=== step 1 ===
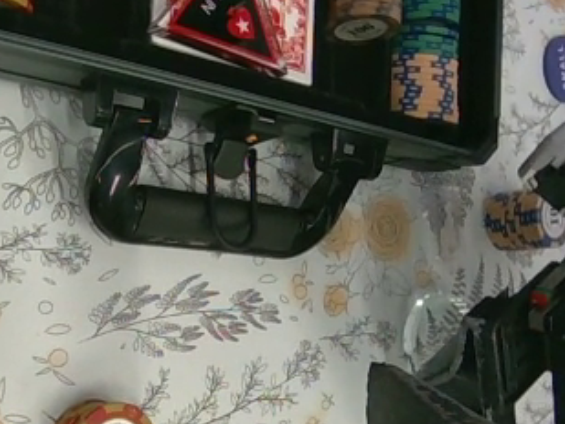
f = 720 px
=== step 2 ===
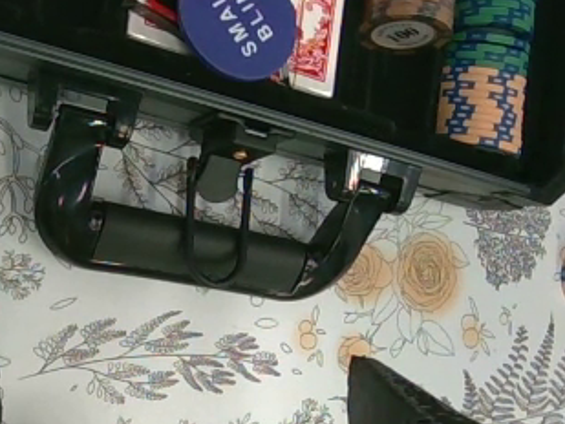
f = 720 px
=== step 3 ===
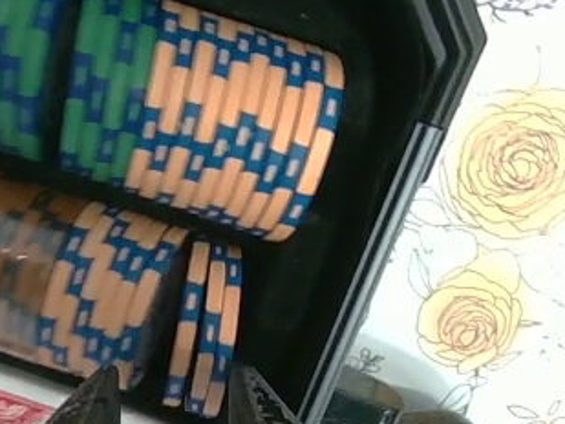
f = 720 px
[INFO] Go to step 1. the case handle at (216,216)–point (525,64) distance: 11.9 inches
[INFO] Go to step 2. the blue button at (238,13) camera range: 10.5 inches
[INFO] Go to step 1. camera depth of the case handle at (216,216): 12.8 inches
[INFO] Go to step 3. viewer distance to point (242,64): 5.3 inches
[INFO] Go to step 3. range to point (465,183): 7.3 inches
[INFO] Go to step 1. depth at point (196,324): 13.5 inches
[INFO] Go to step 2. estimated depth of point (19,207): 10.3 inches
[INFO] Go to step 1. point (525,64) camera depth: 20.9 inches
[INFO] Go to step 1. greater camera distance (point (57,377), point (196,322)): point (196,322)
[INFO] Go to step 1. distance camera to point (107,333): 12.2 inches
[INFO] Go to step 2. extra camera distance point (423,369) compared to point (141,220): 3.7 inches
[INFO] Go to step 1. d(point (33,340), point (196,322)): 3.3 inches
